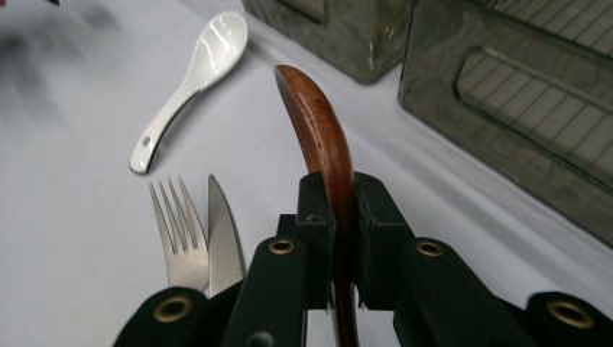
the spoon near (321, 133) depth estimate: 8.9 centimetres
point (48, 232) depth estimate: 19.1 centimetres
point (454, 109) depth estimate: 15.8 centimetres
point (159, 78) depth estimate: 24.6 centimetres
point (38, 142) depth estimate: 23.3 centimetres
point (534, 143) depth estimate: 13.5 centimetres
